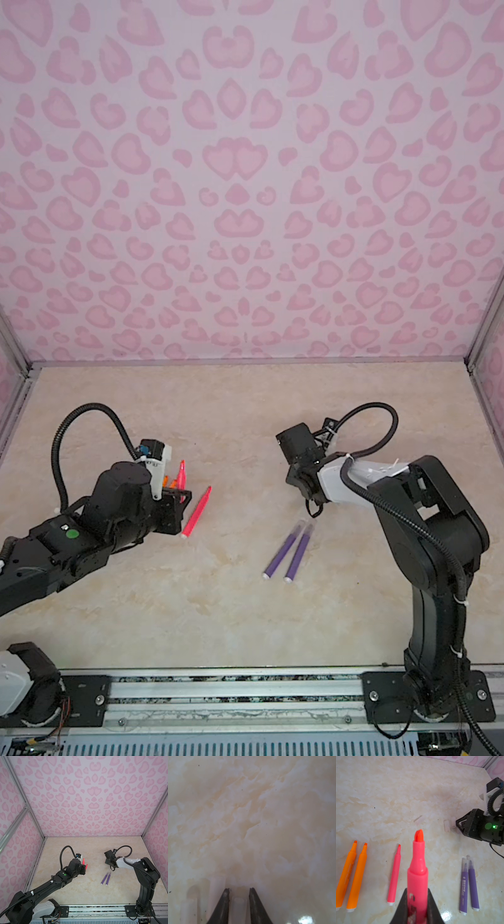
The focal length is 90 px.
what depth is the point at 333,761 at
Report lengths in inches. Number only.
5.0
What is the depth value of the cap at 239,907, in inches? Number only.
3.8
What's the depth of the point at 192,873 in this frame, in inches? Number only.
3.9
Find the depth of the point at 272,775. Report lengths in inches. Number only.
4.8
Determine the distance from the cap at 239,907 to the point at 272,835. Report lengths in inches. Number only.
3.1
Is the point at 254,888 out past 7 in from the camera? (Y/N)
N
